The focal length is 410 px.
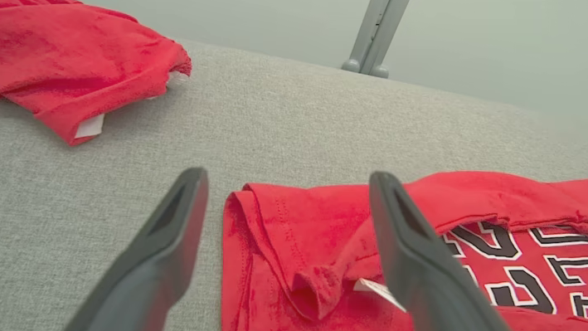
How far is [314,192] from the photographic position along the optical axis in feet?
0.92

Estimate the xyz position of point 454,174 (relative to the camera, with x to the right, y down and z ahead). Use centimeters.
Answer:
(13.0, 0.7, 33.1)

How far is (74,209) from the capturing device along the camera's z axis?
0.783 ft

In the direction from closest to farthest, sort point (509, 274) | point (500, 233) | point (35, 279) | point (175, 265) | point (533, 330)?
1. point (175, 265)
2. point (35, 279)
3. point (533, 330)
4. point (509, 274)
5. point (500, 233)

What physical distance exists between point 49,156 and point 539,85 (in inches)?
41.42

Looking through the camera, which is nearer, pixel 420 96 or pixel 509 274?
pixel 509 274

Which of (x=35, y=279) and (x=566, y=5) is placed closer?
(x=35, y=279)

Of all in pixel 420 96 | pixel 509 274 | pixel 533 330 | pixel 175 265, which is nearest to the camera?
pixel 175 265

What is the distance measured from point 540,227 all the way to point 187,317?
0.911 feet

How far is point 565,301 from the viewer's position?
283 mm

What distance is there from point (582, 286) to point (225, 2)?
0.73 meters

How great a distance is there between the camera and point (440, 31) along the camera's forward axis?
2.881 ft

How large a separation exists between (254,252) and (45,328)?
0.11m

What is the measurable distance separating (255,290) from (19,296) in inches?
4.74

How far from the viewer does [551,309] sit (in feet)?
0.90

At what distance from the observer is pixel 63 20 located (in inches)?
10.96

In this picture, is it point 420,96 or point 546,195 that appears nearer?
point 546,195

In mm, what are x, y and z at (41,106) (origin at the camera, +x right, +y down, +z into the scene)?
(-173, -41, 267)

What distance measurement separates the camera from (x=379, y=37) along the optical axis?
2.871 feet

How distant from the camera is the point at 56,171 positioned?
0.26 metres

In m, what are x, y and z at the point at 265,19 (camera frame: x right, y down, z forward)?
(-0.058, -0.301, 0.822)

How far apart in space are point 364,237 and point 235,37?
0.70 meters

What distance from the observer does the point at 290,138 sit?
0.35 m
